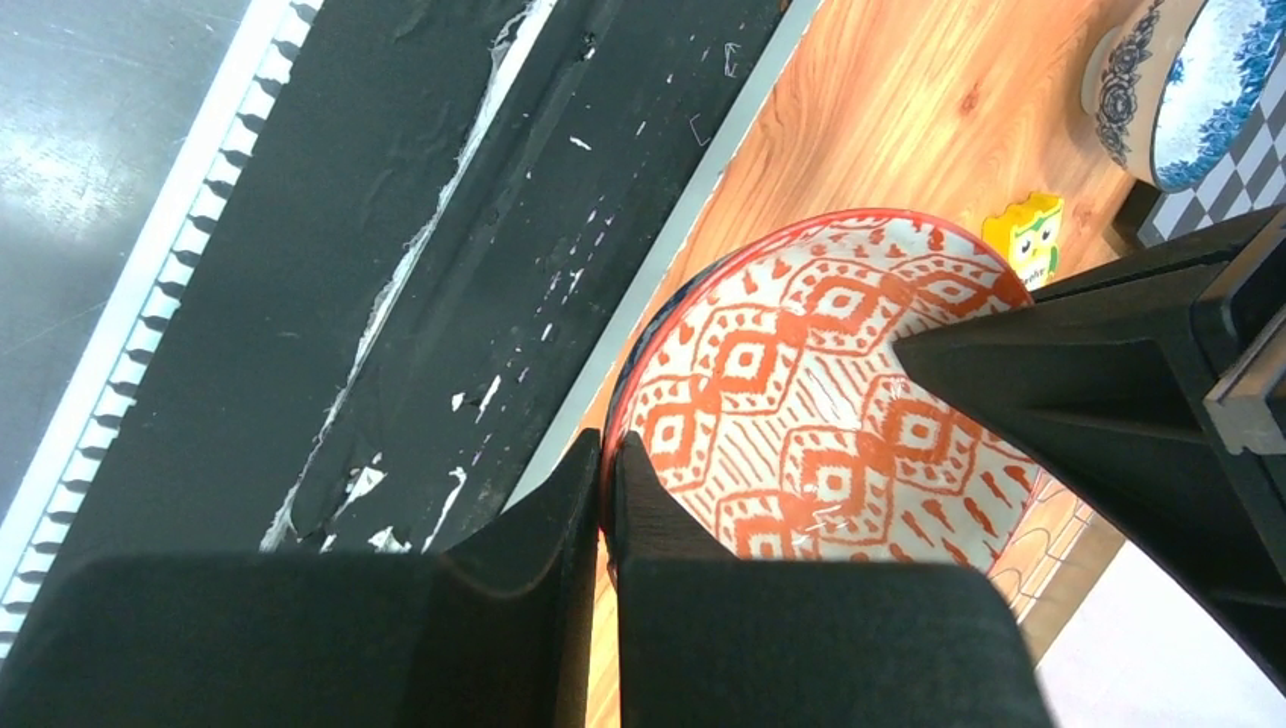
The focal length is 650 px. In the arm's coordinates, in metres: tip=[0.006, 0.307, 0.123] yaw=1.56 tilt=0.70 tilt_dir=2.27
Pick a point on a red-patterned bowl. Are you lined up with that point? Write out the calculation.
Red-patterned bowl: pixel (819, 461)
Where the gripper would land, going straight down: (459, 308)
Gap right in the picture ≈ 0.070 m
Gap up in the picture ≈ -0.028 m
Picture right, in the arm's axes = (cos(yaw), sin(yaw)) = (cos(1.56), sin(1.56)) = (0.011, 1.000)
Picture up, in the arm's axes = (-sin(yaw), cos(yaw)) = (-1.000, 0.011)
Move = gap right × picture right + gap up × picture up = 0.070 × (0.011, 1.000) + (-0.028) × (-1.000, 0.011) = (0.029, 0.070) m
Goal = tip + move = (0.006, 0.307) + (0.029, 0.070) = (0.035, 0.377) m
Length of the move = √(0.029² + 0.070²) = 0.076 m
Lined up (within 0.02 m)? 0.076 ≥ 0.02, so no
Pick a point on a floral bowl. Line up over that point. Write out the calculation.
Floral bowl: pixel (1180, 61)
Where the gripper would land, going straight down: (459, 308)
Gap right in the picture ≈ 0.360 m
Gap up in the picture ≈ 0.079 m
Picture right, in the arm's axes = (cos(yaw), sin(yaw)) = (cos(1.56), sin(1.56)) = (0.011, 1.000)
Picture up, in the arm's axes = (-sin(yaw), cos(yaw)) = (-1.000, 0.011)
Move = gap right × picture right + gap up × picture up = 0.360 × (0.011, 1.000) + 0.079 × (-1.000, 0.011) = (-0.075, 0.361) m
Goal = tip + move = (0.006, 0.307) + (-0.075, 0.361) = (-0.069, 0.668) m
Length of the move = √((-0.075)² + 0.361²) = 0.369 m
Lined up to begin with (within 0.02 m)? 0.369 ≥ 0.02, so no
